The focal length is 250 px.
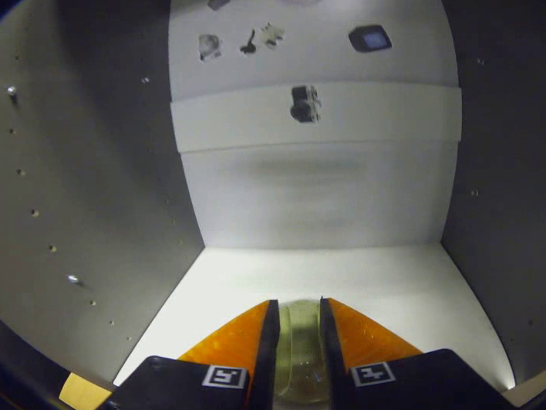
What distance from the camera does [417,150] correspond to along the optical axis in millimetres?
255

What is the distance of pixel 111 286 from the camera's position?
182 mm

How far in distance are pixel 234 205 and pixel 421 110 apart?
26.9 centimetres

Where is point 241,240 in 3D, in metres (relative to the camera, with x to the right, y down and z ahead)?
(-0.045, 0.058, 0.357)

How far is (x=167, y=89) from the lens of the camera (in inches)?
10.58

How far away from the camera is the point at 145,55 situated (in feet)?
0.693

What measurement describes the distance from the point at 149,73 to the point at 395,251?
15.84 inches

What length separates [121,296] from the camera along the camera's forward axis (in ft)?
0.627

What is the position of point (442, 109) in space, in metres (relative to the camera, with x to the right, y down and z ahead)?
(0.192, -0.126, 0.223)

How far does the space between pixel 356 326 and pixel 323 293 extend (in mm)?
164

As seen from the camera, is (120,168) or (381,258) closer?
(120,168)

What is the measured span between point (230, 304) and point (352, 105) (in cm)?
28.3

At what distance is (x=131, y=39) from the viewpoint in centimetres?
18.0

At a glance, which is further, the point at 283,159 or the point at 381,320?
the point at 283,159

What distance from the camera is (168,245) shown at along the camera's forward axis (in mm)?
282

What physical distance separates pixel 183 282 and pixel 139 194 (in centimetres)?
13.9

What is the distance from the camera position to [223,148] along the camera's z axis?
296mm

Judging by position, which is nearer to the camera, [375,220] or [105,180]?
[105,180]

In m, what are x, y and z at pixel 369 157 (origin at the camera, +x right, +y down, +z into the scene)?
(0.110, -0.062, 0.271)

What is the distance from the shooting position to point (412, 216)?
0.297m

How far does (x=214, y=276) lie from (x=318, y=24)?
1.209 feet
